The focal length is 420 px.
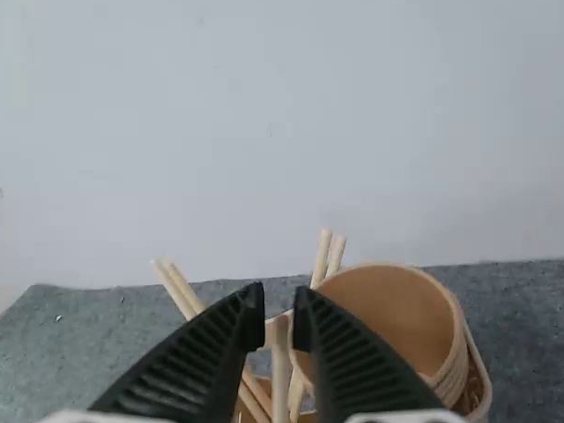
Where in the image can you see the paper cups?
(392, 314)

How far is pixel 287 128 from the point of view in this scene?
1.273ft

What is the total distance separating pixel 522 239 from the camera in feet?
1.314

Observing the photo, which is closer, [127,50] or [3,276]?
[127,50]

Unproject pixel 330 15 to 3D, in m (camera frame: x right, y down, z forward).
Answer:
(0.036, -0.148, 0.315)

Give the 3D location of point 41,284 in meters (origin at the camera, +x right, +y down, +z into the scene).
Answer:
(-0.385, 0.117, 0.684)

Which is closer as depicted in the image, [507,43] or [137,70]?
[507,43]

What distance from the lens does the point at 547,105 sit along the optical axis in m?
0.312

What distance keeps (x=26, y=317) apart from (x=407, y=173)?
1.898ft

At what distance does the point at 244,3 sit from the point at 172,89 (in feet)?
0.361

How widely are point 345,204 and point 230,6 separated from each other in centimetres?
21.0

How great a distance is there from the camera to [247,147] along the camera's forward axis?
0.414m

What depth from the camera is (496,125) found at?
13.09 inches

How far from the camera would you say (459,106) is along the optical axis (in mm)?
332

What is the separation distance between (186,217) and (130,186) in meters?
0.072

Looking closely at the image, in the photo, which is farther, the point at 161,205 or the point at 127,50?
the point at 161,205

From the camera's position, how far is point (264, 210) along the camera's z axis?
1.511ft

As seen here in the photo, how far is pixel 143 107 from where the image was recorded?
0.415 meters
